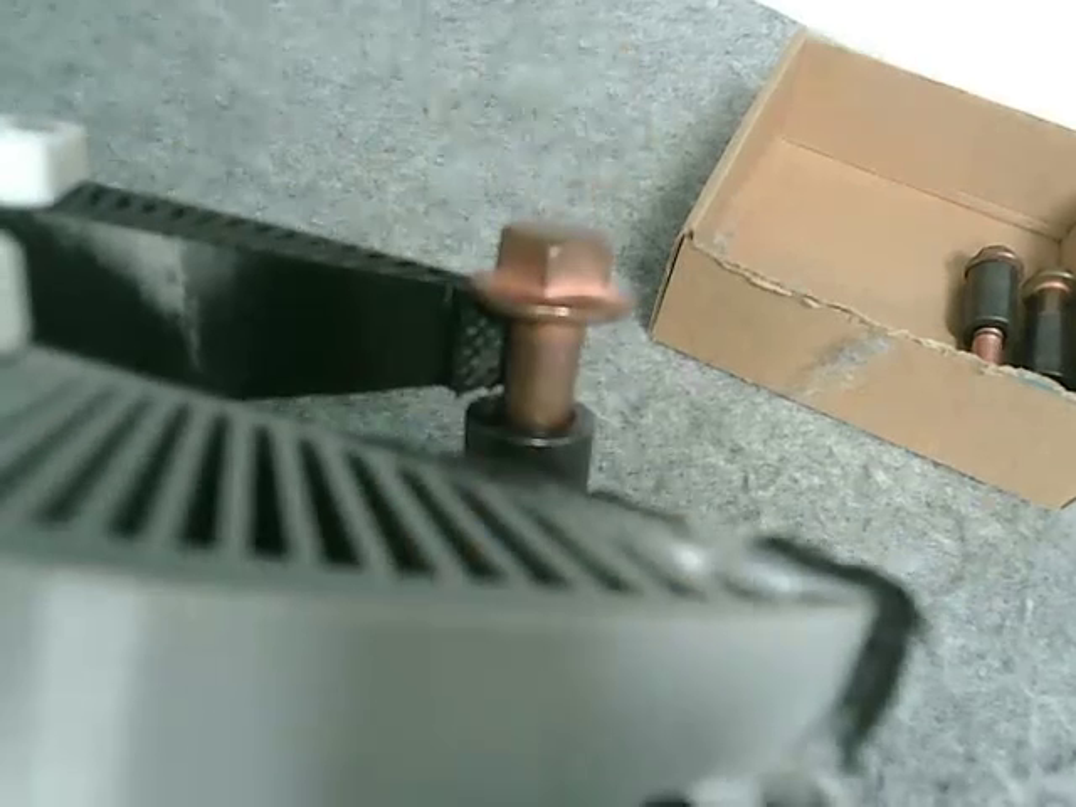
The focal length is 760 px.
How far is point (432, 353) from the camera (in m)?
0.10
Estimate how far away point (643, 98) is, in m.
0.37
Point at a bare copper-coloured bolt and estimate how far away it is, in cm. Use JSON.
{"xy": [550, 284], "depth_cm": 8.4}
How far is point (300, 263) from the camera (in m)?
0.09
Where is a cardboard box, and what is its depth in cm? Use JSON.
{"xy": [865, 177], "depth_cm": 34.5}
